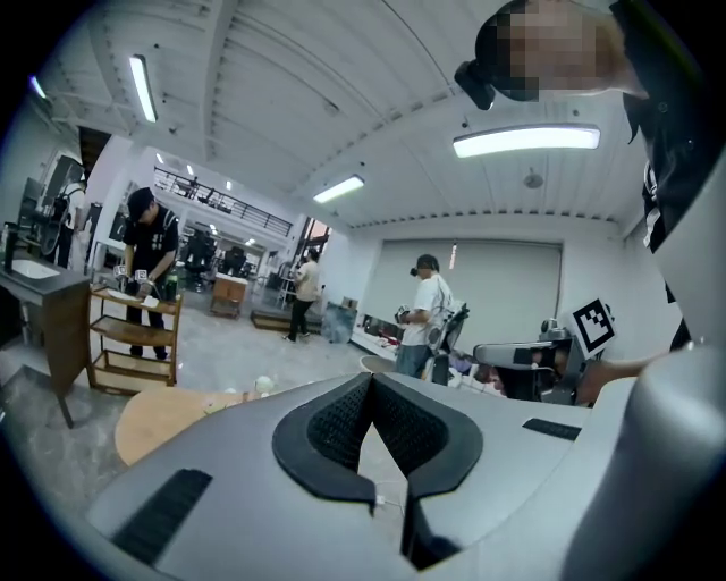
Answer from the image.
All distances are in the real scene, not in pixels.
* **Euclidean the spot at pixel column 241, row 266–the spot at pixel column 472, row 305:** 15 feet.
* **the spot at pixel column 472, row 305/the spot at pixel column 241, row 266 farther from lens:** The spot at pixel column 241, row 266.
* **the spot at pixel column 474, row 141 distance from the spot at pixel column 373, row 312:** 11 feet.
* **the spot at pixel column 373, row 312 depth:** 12 feet.
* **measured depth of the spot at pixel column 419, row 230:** 10 feet.
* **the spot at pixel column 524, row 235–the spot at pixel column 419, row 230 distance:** 6 feet.
